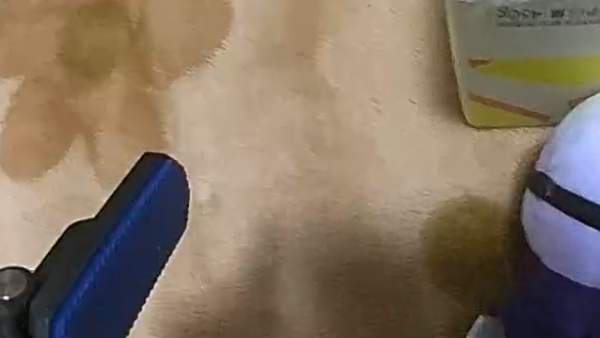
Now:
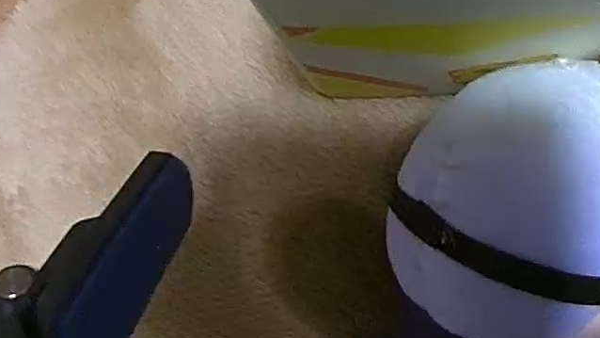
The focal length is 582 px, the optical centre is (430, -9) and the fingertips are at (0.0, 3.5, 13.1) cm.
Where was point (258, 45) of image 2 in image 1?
[418, 84]
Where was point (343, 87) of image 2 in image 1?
[487, 114]
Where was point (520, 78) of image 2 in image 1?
out of view
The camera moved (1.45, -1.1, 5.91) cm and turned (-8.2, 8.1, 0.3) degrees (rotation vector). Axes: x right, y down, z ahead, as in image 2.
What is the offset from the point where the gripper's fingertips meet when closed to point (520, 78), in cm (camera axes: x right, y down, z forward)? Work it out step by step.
In image 1: out of view, so can't triangulate
Depth ≈ 12.0 cm
Right of the camera = (x − centre x) × depth ÷ focal length = (520 − 430) × 12.0 ÷ 582 = 1.9 cm
Down from the camera = (y − centre y) × depth ÷ focal length = (78 − (-9)) × 12.0 ÷ 582 = 1.8 cm
From the fingertips = (right, down, depth) − fingertips = (1.9, 1.8, 12.0) − (0.0, 3.5, 13.1) = (1.9, -1.7, -1.1) cm
Between the fingers? no
